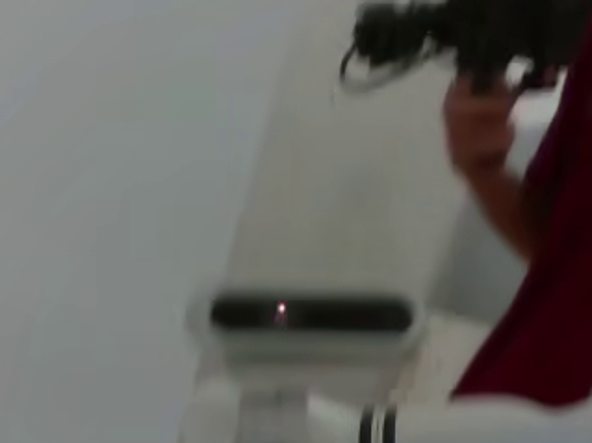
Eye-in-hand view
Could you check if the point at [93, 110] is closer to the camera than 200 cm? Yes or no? Yes.
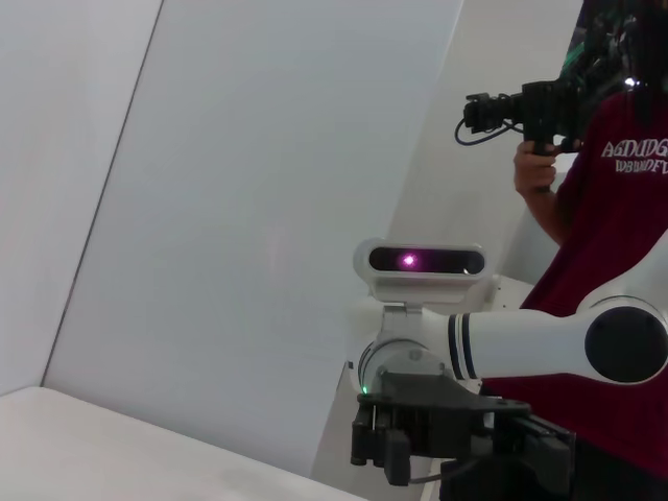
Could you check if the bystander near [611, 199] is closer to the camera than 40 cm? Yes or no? No.
